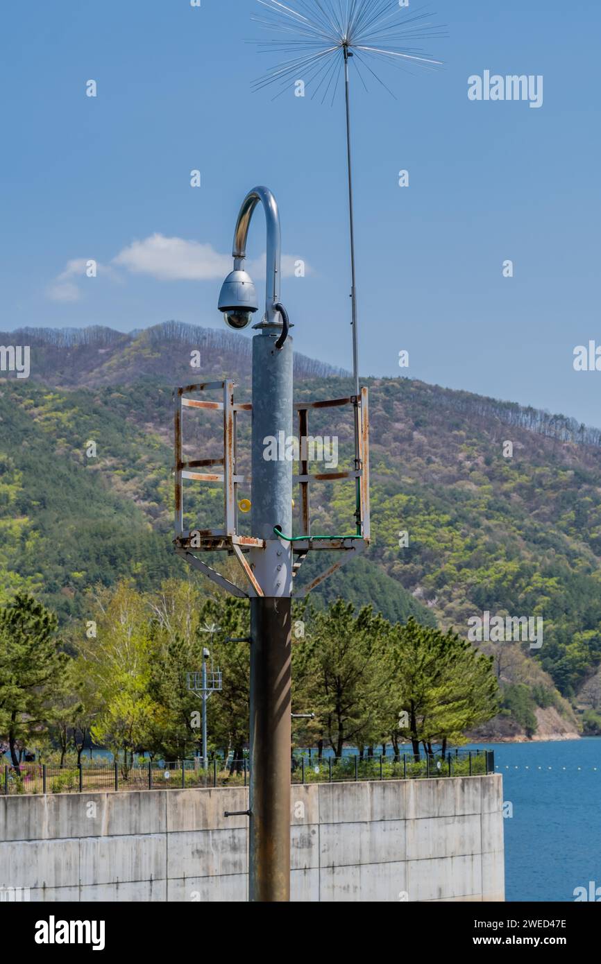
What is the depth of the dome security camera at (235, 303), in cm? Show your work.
Endpoints: (237, 269), (237, 329)
Physical size ≈ 38.9 cm
Apparent size = 329 − 269 = 60 px
Focal length ≈ 1340 px
Distance from the camera = focal length × physical size / apparent size = 1340 × 38.9 / 60 = 868.8 cm
